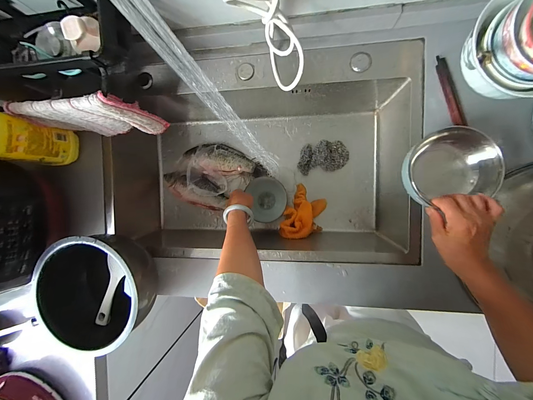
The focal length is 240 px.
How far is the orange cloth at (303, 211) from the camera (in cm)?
66.7
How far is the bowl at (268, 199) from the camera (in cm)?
68.6
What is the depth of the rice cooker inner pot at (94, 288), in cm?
50.4
